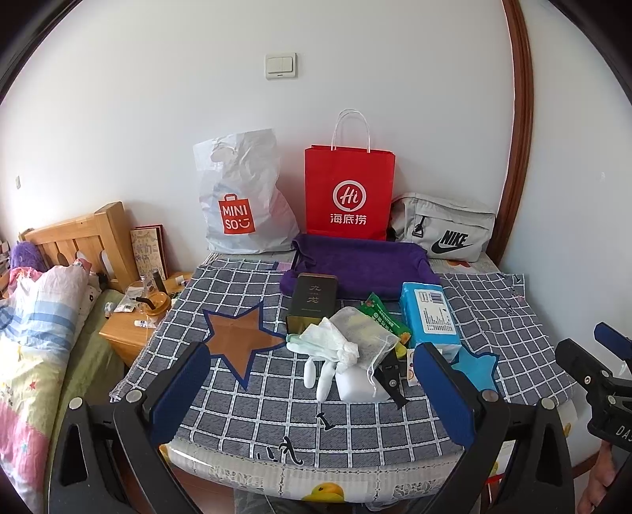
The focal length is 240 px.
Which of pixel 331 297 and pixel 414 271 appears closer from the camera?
pixel 331 297

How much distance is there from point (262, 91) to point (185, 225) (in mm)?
530

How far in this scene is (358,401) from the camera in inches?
11.83

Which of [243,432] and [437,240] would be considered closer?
[243,432]

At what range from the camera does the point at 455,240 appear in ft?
2.00

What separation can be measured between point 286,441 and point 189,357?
10.22 inches

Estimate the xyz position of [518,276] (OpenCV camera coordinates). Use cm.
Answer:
(66.0, 0.7, 56.7)

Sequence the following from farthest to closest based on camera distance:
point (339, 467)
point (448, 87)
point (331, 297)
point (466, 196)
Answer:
point (466, 196) > point (448, 87) > point (331, 297) > point (339, 467)

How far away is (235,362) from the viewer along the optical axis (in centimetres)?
36.9

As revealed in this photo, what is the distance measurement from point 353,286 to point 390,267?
0.17 meters

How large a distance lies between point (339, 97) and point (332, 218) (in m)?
0.36

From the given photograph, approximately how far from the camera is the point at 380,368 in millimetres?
317

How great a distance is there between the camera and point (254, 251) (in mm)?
625

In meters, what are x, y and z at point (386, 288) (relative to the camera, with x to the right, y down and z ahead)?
(0.154, 0.029, 0.483)

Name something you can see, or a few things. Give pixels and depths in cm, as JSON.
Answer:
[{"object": "white Miniso bag", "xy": [241, 201], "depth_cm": 52.4}, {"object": "black clip", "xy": [389, 377], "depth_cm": 30.8}, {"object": "blue tissue pack", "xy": [430, 312], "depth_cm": 39.3}, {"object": "purple fabric tray", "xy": [355, 263], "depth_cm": 61.4}, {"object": "checked cloth", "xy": [245, 411], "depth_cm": 30.2}, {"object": "grey Nike bag", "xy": [444, 225], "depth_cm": 59.9}]

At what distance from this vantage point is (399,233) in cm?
66.3

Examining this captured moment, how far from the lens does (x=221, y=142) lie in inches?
17.74

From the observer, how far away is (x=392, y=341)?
13.17 inches
